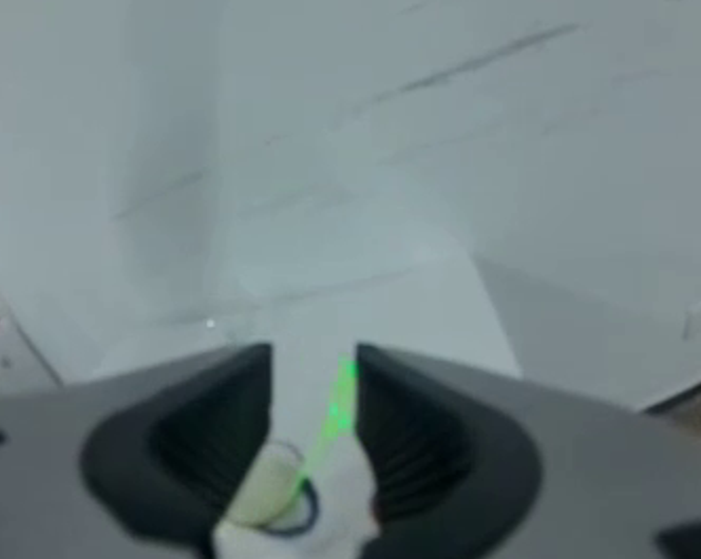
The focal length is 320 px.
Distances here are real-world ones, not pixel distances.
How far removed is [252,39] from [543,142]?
1.680ft

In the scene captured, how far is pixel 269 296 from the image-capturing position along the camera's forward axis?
0.700 m

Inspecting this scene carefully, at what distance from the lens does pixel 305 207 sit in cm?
56.9

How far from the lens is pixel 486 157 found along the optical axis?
47.5cm

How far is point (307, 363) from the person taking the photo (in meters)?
0.505

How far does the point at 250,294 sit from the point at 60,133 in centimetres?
63.5

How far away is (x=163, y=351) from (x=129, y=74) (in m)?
0.618

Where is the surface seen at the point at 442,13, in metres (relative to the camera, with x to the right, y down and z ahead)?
(0.151, -0.378, 0.359)

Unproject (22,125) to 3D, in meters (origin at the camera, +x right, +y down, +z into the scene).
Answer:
(-0.911, -0.366, 0.539)

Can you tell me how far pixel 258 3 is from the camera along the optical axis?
37.0 centimetres

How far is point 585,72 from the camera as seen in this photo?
1.231 ft

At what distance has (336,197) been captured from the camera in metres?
0.548

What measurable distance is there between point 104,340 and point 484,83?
1.312 metres

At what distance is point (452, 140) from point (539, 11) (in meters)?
0.245

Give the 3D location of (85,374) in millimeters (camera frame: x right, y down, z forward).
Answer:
(-1125, 489, 1158)

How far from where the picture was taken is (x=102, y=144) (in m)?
0.544

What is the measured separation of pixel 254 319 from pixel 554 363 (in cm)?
66.9

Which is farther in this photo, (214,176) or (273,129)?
(214,176)

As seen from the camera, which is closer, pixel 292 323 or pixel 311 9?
pixel 311 9

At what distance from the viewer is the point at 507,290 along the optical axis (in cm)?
60.8

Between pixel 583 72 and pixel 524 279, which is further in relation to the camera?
pixel 524 279
